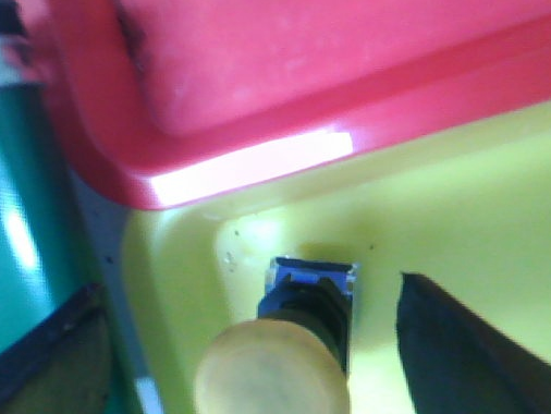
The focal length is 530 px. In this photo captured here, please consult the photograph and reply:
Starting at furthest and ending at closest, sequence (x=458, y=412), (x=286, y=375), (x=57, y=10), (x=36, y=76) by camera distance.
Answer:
(x=57, y=10), (x=36, y=76), (x=286, y=375), (x=458, y=412)

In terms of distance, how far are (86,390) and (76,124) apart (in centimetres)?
10.3

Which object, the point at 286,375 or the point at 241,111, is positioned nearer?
the point at 286,375

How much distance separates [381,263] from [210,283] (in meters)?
0.064

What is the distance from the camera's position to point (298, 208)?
19.6 centimetres

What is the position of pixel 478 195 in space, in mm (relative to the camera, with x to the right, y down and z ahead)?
(67, -4, 183)

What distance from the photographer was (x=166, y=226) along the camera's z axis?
183mm

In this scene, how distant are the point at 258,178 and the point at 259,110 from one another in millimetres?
37

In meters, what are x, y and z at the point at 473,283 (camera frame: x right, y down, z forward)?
(0.067, 0.026, 0.188)

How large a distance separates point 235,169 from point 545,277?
0.107 m

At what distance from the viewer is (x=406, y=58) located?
7.06 inches

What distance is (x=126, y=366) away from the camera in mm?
164

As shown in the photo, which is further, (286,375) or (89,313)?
(286,375)

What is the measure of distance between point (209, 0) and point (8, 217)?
10.4 centimetres

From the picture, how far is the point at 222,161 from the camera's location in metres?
0.167

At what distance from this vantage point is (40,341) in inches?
3.47

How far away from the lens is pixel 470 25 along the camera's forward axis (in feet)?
0.570

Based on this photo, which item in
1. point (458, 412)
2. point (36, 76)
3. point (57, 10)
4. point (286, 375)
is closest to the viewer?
point (458, 412)

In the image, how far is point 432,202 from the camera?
0.186 meters

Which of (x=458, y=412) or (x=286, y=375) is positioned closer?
(x=458, y=412)

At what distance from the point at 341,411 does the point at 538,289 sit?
9.4 centimetres

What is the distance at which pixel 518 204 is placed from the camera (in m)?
0.180

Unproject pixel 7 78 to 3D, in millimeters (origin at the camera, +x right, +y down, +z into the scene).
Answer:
(-74, -35, 143)
